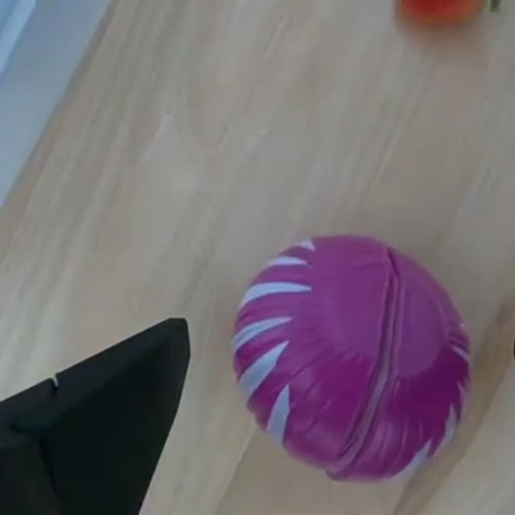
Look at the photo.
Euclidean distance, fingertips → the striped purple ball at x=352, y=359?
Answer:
Around 0.017 m
